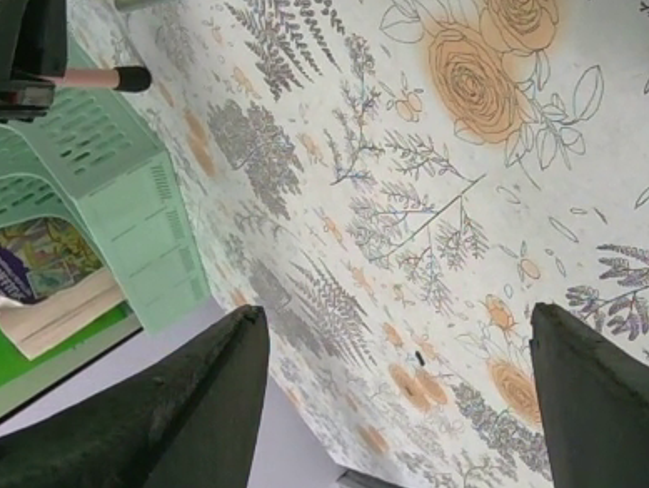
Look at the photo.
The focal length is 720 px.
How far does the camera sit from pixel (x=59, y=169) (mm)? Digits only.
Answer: 637
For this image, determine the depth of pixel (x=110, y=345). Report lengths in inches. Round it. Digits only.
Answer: 35
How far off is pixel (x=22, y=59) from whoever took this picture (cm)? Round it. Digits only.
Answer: 32
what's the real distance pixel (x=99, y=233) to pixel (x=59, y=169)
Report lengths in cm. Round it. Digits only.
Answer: 7
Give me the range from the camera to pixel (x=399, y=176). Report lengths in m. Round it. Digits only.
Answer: 0.31
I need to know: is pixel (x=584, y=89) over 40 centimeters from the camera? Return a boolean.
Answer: false
